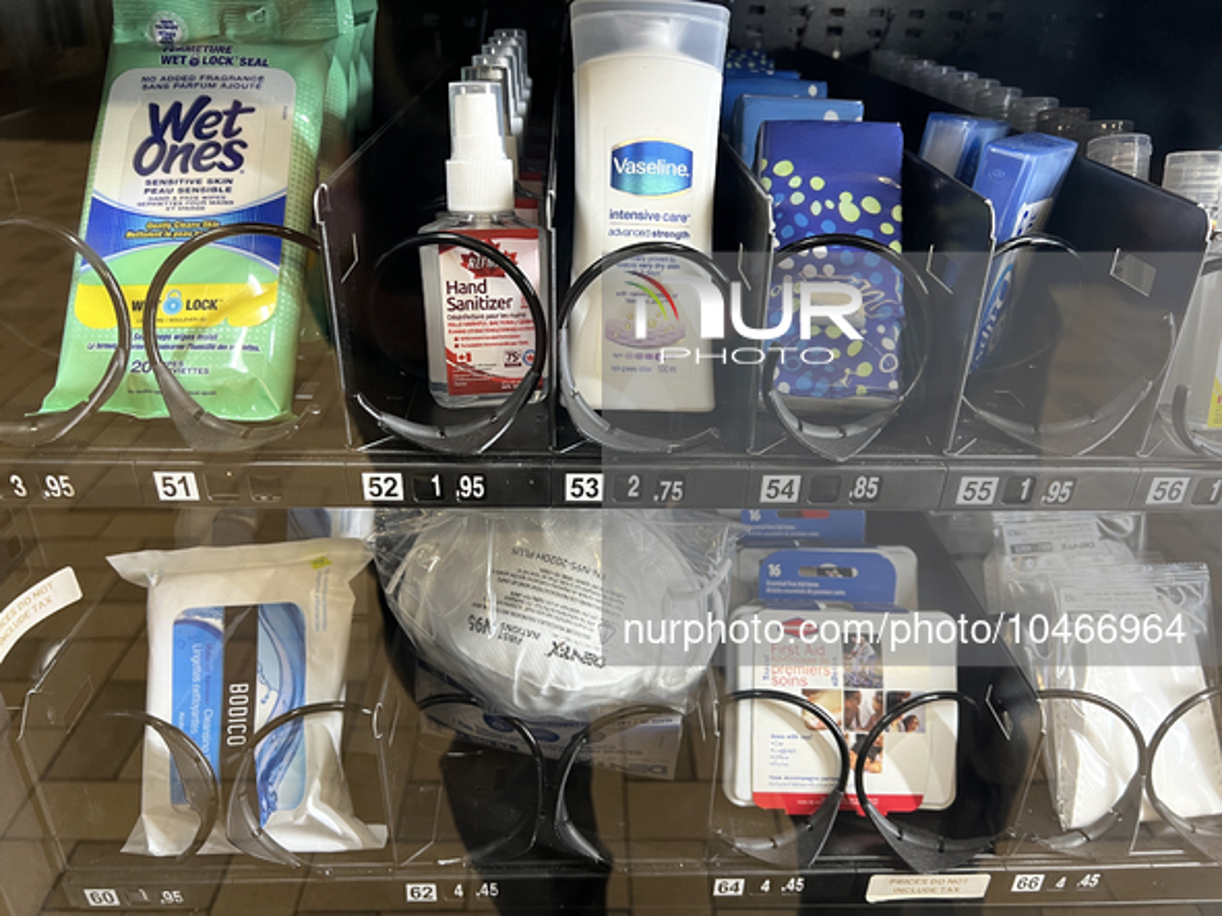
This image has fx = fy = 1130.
**For the blue packaged item at (249, 683) and the black plastic divider at (393, 298), which is farther from the camera?
Options: the black plastic divider | the blue packaged item**
the blue packaged item

**What's the depth to the hand sanitizer spray bottle at (474, 282)?
Options: 731 mm | 435 mm**
435 mm

**Judging by depth only, is the clear plastic wrapped item at (561, 604) nearer to the viewer than the blue box with dots pattern at (838, 205)?
Options: No | Yes**
No

**Please report the distance between the lens and the point at (592, 65).
Options: 291 mm | 439 mm**
439 mm

